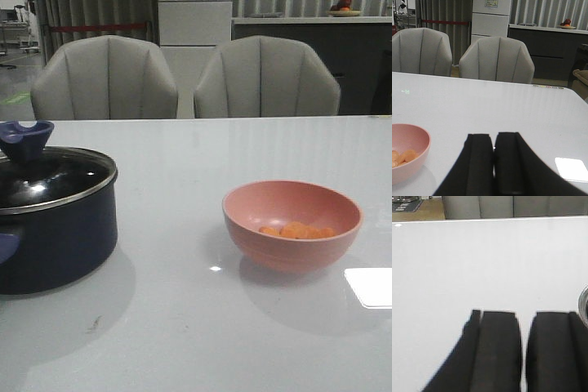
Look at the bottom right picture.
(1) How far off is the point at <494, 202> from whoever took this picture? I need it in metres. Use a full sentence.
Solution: The estimated depth of the point at <494, 202> from the camera is 1.253 m.
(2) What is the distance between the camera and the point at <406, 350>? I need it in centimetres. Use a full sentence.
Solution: Along the camera's viewing axis, the point at <406, 350> is 45.4 cm out.
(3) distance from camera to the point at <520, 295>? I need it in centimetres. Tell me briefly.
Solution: The point at <520, 295> sits 55.1 cm from the camera.
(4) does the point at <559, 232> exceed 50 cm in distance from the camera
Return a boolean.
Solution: True
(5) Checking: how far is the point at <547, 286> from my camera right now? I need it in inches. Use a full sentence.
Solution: From where the picture was taken, the point at <547, 286> is about 22.5 in away.
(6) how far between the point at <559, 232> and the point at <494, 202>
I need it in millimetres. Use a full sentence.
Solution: The 3D distance between the point at <559, 232> and the point at <494, 202> comes to 525 mm.
